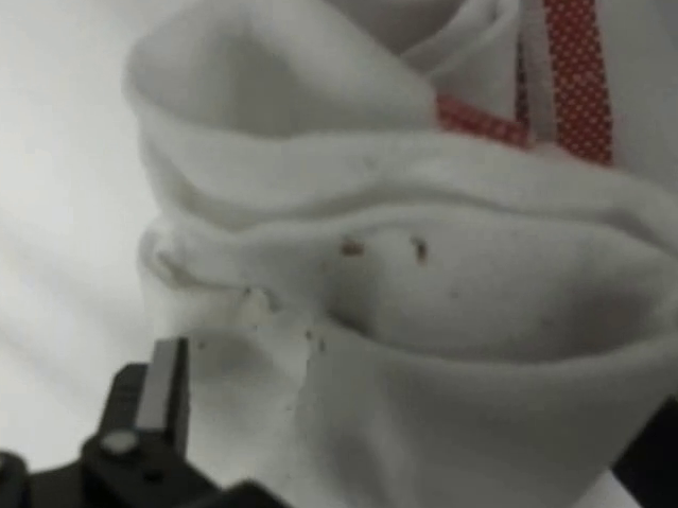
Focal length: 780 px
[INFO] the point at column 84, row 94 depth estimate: 0.173 m
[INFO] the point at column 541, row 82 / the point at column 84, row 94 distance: 0.099 m
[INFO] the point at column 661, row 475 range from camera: 0.139 m
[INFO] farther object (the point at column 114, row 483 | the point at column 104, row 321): the point at column 104, row 321
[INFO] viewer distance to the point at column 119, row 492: 0.101 m
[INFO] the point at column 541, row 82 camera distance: 0.166 m
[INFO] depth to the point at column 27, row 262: 0.186 m
